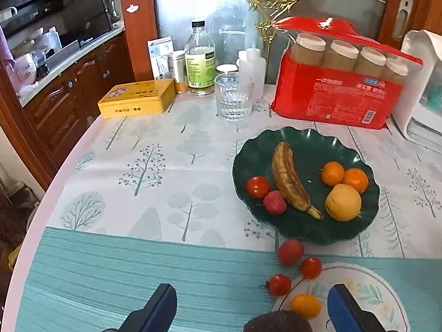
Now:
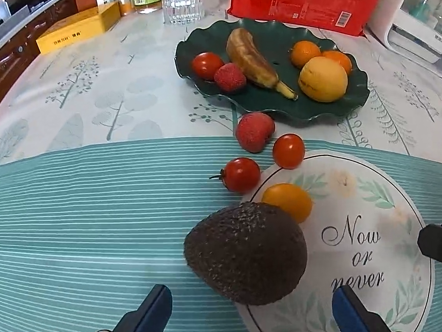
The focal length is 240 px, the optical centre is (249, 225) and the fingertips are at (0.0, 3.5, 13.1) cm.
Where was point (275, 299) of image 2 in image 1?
out of view
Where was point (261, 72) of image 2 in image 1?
[297, 200]
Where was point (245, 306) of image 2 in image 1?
out of view
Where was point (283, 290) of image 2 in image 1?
out of view
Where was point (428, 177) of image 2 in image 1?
[418, 275]
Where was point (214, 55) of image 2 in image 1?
[263, 179]
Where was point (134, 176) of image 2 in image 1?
[203, 274]
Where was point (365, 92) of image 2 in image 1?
[376, 206]
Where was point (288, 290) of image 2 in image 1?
out of view
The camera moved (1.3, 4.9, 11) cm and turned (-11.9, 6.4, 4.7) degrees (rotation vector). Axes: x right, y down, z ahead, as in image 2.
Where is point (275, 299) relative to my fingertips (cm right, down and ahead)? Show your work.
In image 1: out of view, so can't triangulate
Depth by eye ≈ 13.1 cm
Right of the camera ≈ 1.5 cm
Down from the camera ≈ 4.2 cm
Offset = (right, down, depth) − fingertips = (1.5, 4.2, 13.1) − (0.0, 3.5, 13.1) = (1.5, 0.7, 0.0) cm
Would the fingertips close on that exact spot? yes
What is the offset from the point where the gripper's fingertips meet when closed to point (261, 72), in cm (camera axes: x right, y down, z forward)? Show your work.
In image 1: (297, 200)
Lens distortion: too large to triangulate
Depth by eye ≈ 20.6 cm
Right of the camera ≈ 1.2 cm
Down from the camera ≈ -15.4 cm
Offset = (right, down, depth) − fingertips = (1.2, -15.4, 20.6) − (0.0, 3.5, 13.1) = (1.2, -18.9, 7.5) cm
Would the fingertips close on that exact spot? no
